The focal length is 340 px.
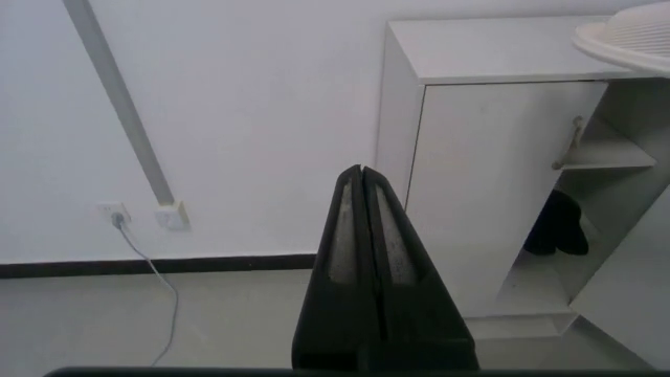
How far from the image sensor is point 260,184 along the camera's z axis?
3.404 feet

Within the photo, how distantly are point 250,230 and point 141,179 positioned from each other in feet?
1.21

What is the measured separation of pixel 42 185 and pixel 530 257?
1.54 m

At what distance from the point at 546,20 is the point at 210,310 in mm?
1266

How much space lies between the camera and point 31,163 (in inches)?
37.81

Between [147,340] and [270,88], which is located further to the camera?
[147,340]

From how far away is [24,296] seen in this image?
1.23m

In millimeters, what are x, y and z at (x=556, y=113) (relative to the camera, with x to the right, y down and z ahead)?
(365, -129, 548)

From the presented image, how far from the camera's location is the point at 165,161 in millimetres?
967

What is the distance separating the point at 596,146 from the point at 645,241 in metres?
0.25

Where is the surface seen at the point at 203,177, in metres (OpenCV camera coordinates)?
(-0.377, -0.046, 1.008)

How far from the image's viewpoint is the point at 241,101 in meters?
0.86

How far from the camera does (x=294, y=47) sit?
2.561 ft

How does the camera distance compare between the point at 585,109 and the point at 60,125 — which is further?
the point at 60,125

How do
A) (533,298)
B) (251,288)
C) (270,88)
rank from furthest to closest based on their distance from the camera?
(251,288)
(533,298)
(270,88)

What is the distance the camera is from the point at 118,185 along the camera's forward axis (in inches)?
40.10

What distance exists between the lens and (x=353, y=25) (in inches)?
29.70
